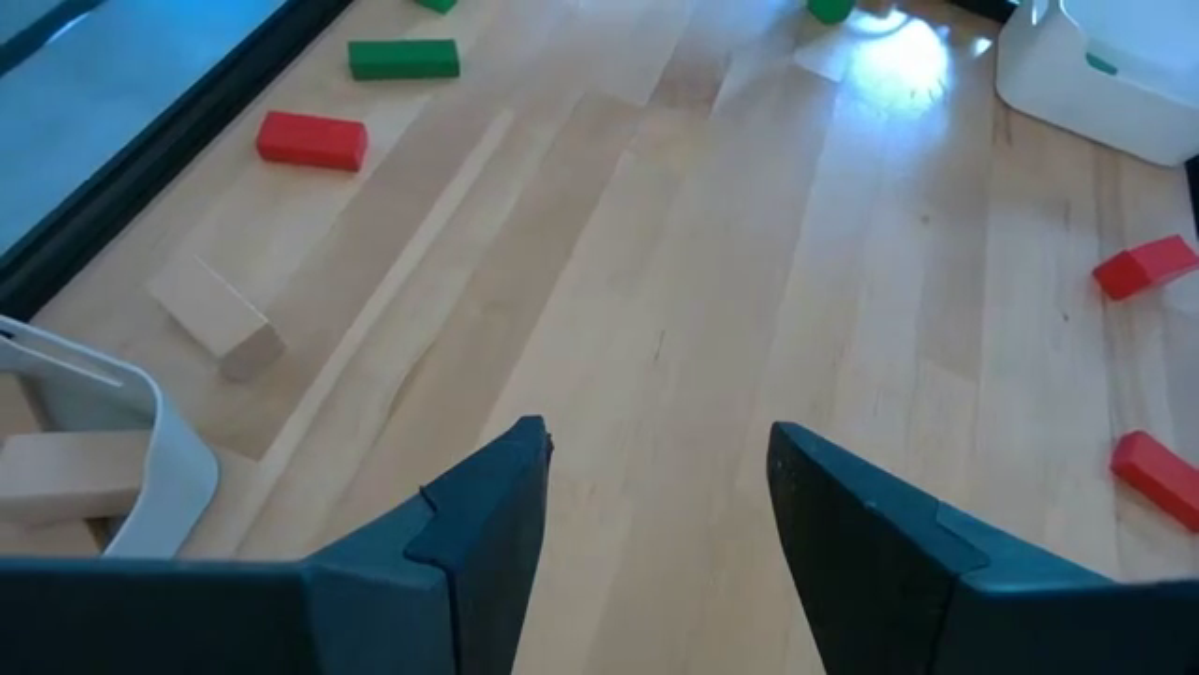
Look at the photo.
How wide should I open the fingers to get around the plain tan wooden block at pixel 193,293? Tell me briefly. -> My estimate is 0.029 meters.
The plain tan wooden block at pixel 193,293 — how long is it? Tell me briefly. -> I make the plain tan wooden block at pixel 193,293 about 0.071 meters.
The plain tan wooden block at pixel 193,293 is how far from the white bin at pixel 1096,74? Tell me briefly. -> The distance is about 0.682 meters.
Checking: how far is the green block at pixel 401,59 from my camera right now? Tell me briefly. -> 0.432 meters, roughly.
